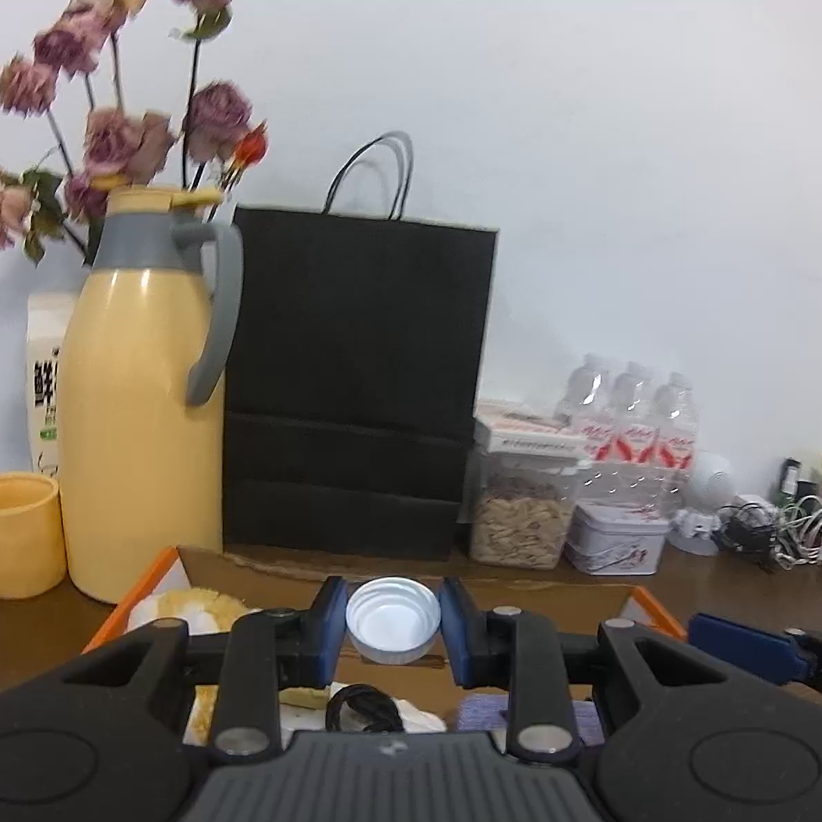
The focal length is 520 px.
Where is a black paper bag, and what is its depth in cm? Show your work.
Pixel: (354, 388)
Edge pixels: (343, 554), (366, 217)
Size in the image = √((366 - 343)² + (554 - 217)²) = 338 px
Actual size ≈ 32.8 cm
Depth = focal length × actual size / size in the image = 520 × 32.8 / 338 = 50.5 cm
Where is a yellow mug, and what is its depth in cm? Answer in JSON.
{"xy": [1, 537], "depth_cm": 30.7}
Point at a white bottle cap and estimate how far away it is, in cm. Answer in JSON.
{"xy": [393, 620], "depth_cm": 12.7}
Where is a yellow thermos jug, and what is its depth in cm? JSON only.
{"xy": [143, 409], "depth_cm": 32.4}
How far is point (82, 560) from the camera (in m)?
0.346
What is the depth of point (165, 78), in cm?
46.0
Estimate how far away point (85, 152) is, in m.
0.304
